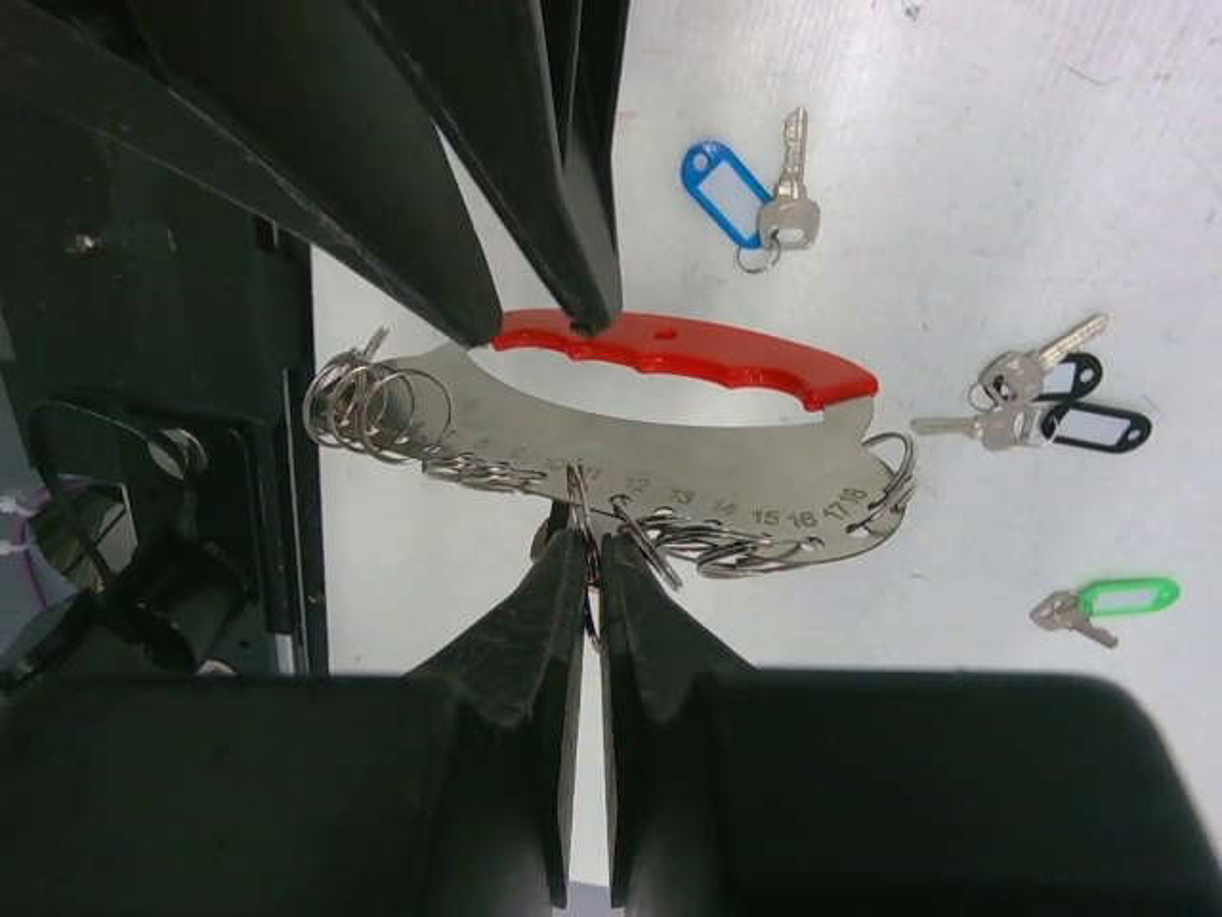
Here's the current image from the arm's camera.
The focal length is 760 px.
the blue-tagged key span across	2.2 centimetres.
the blue-tagged key actual length	4.0 centimetres.
closer to viewer the blue-tagged key vs the green tag	The blue-tagged key.
